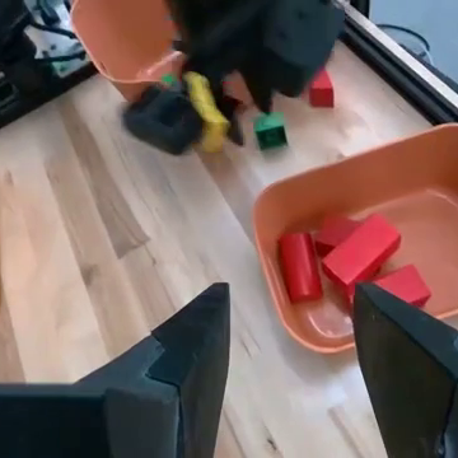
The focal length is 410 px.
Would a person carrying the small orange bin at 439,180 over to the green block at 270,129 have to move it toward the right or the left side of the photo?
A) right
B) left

B) left

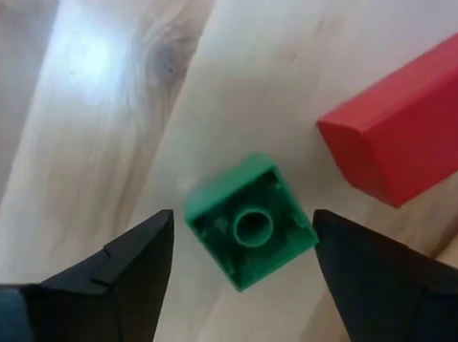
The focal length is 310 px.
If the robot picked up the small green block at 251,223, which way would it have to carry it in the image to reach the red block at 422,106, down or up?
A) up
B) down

A) up

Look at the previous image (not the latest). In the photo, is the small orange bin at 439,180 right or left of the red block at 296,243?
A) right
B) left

A) right

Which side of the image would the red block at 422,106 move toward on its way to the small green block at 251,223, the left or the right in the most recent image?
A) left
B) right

A) left

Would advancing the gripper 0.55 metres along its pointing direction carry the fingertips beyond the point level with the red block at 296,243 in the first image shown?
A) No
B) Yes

B) Yes

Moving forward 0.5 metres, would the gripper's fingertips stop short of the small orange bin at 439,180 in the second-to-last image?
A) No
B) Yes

A) No

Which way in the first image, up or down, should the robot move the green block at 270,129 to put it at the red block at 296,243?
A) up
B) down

B) down

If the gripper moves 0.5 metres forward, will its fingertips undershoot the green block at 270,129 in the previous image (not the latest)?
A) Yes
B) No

B) No

